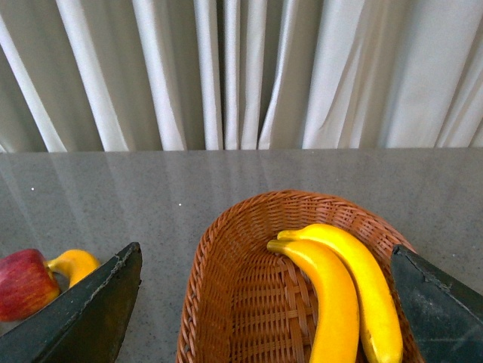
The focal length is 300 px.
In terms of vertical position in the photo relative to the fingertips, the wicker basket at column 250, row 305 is further down.
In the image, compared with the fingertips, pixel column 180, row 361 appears lower.
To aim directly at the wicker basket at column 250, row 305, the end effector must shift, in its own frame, down.
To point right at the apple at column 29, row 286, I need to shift 9.0 inches to the left and 7.0 inches down.
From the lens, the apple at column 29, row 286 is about 12.2 inches away.
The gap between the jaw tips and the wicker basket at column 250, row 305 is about 10.0 inches.
